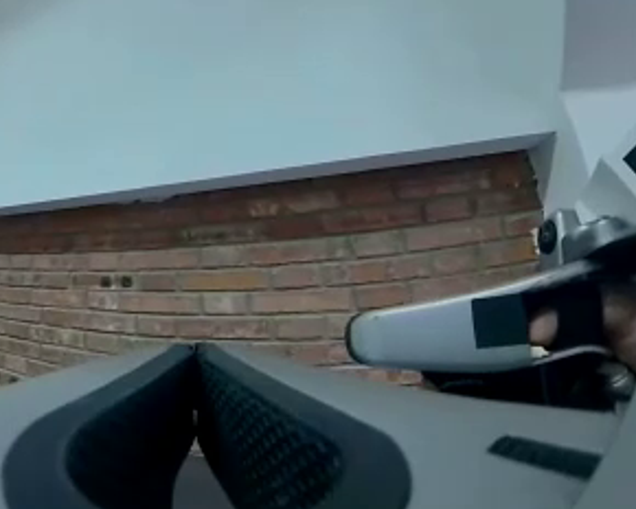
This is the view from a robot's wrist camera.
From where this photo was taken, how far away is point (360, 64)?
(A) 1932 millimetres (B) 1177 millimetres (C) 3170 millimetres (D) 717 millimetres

D

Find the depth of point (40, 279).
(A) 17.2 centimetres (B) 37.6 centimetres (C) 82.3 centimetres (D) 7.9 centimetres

C

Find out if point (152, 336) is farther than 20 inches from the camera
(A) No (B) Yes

B

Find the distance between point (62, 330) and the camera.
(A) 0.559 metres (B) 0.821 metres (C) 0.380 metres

B

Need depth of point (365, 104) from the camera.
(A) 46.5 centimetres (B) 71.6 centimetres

B

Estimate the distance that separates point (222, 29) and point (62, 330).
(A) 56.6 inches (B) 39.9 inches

B

